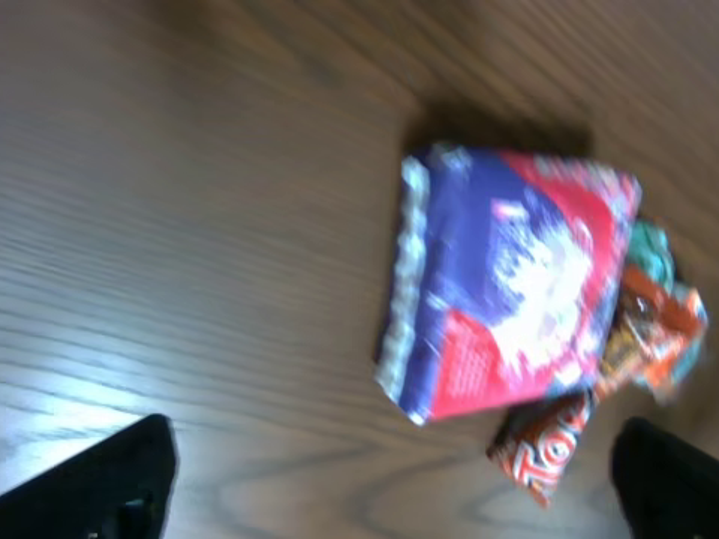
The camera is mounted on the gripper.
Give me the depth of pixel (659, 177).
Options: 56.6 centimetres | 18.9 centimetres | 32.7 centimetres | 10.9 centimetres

32.7 centimetres

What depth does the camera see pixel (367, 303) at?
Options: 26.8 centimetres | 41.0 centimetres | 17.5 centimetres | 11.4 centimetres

26.8 centimetres

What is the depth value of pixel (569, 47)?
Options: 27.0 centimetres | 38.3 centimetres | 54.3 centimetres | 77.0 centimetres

27.0 centimetres

